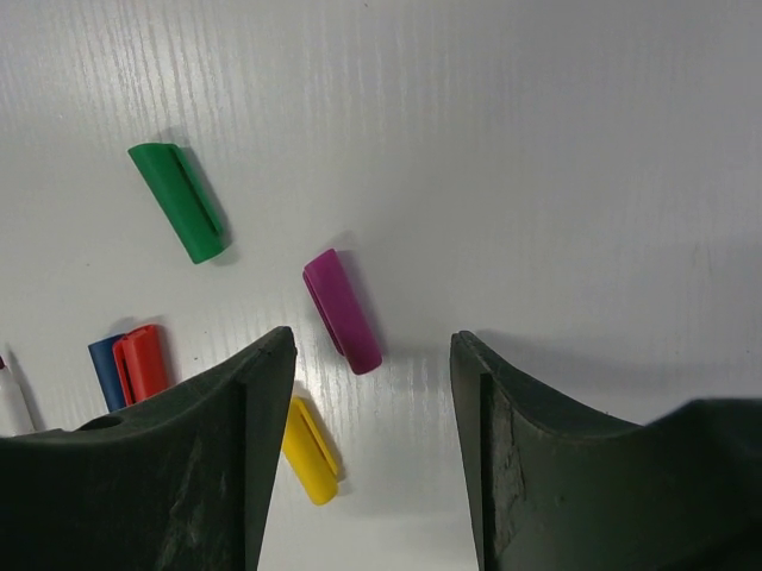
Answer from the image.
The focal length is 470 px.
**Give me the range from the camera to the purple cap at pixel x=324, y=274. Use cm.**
14.8 cm

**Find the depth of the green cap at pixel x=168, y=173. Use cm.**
14.8 cm

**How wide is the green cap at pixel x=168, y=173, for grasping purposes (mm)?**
14 mm

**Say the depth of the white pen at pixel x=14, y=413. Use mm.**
185 mm

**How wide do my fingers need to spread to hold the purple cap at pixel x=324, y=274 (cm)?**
1.2 cm

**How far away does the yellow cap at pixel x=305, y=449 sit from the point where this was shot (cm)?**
16.5 cm

